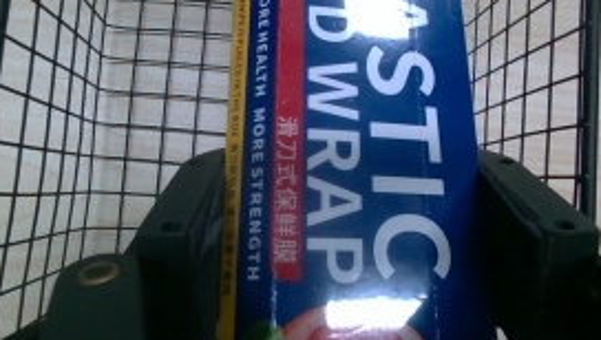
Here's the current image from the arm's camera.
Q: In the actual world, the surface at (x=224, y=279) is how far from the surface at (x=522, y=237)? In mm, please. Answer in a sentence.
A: In the real scene, the surface at (x=224, y=279) and the surface at (x=522, y=237) are separated by 49 mm, point to point.
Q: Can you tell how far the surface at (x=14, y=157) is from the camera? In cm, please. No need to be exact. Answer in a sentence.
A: From where the picture was taken, the surface at (x=14, y=157) is about 18 cm away.
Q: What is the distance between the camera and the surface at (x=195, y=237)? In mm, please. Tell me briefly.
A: The surface at (x=195, y=237) is at a depth of 74 mm.
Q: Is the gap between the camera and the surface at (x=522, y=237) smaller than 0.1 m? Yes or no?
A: yes
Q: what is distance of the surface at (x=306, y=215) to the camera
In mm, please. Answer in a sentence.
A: The surface at (x=306, y=215) has a depth from the camera of 82 mm.
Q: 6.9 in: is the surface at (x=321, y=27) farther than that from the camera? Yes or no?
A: no
